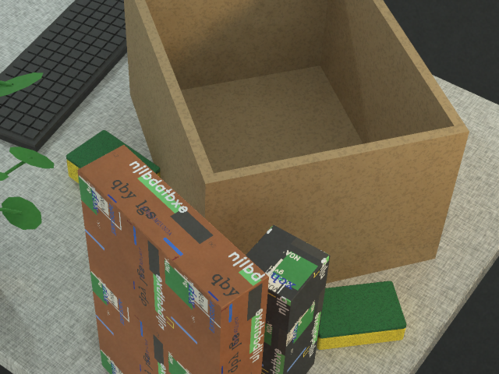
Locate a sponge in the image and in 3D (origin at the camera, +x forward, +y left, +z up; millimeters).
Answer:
(360, 315), at (1161, -128, -149)

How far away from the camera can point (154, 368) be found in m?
1.00

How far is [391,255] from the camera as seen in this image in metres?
1.23

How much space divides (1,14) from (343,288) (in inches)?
29.07

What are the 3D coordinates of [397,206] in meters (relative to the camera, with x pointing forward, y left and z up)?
(1.161, -0.170, -0.023)

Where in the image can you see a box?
[166, 278]

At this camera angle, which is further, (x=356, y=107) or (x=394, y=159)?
(x=356, y=107)

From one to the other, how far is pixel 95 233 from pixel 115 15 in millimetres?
680

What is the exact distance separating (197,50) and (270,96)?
128 millimetres

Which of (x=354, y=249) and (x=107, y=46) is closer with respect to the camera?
(x=354, y=249)

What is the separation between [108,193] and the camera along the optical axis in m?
0.89

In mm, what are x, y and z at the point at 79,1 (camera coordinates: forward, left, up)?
(1573, 266, 290)

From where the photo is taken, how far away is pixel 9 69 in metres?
1.46

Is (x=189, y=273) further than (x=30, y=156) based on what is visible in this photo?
No

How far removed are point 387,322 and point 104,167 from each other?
16.43 inches

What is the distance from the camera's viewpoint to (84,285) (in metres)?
1.21

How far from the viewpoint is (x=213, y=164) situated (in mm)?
1358

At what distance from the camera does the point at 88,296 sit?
1.20 metres

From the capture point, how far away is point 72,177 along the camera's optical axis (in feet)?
4.36
